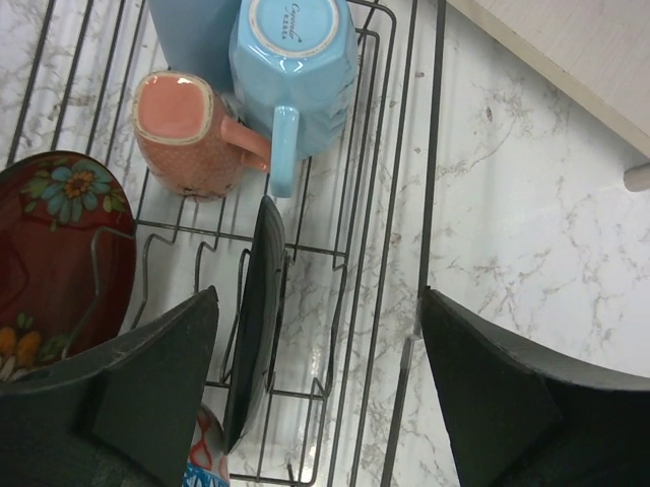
Is more or less of the salmon-pink mug found on the photo's right half than on its left half? -> Less
A hand sweeping in sideways from the left side of the frame would come level with which one first, the salmon-pink mug or the light-blue cup? -> The salmon-pink mug
